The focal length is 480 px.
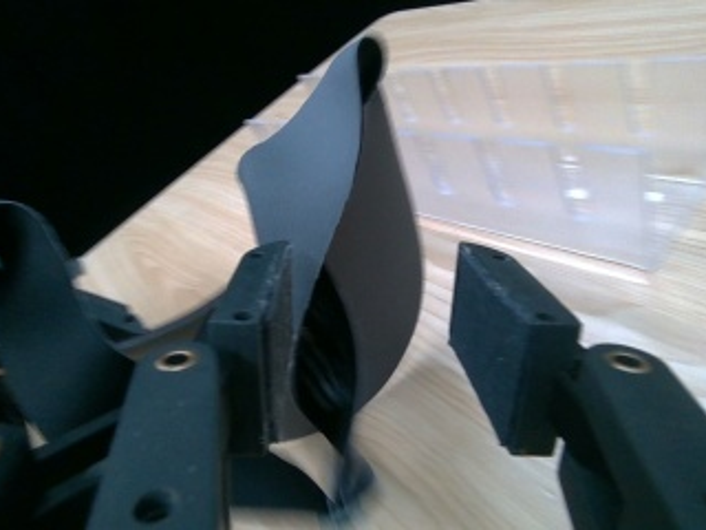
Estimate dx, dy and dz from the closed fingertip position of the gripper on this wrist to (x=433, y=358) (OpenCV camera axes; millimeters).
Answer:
(35, 40, 126)

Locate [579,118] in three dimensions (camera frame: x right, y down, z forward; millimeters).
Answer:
(121, -79, 261)

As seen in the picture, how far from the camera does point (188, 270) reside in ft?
1.29

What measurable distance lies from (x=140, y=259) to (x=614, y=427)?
44.6 centimetres

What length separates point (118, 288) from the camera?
0.42 metres

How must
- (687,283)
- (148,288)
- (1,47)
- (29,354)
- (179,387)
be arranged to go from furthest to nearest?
(1,47) → (148,288) → (687,283) → (29,354) → (179,387)

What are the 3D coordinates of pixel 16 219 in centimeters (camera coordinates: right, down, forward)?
(-11.8, -1.6, 16.3)

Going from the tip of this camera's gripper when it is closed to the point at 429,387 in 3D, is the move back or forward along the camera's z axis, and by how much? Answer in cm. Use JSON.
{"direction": "forward", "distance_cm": 11.6}

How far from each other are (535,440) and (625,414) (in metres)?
0.02

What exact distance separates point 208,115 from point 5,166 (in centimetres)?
35.0

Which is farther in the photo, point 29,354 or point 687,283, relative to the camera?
point 687,283

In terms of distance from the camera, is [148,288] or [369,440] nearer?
[369,440]

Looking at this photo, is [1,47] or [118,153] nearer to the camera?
[1,47]

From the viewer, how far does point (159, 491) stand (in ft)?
0.17

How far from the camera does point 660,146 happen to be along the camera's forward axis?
243 mm

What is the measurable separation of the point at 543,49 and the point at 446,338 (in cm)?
29.3

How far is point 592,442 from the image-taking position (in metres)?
0.07

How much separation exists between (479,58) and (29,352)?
430mm

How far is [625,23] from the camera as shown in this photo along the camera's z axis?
0.38 m

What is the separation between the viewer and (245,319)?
0.258ft

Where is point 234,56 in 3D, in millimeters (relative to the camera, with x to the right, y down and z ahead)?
(-218, -385, 875)

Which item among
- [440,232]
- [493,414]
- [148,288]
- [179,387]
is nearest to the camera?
[179,387]

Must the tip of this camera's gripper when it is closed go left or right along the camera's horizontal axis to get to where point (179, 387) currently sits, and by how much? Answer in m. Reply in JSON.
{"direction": "left", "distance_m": 0.029}

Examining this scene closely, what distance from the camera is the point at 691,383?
0.598 ft

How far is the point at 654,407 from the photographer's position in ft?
0.21

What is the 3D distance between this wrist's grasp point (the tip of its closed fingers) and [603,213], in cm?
14.8

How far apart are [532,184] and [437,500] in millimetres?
146
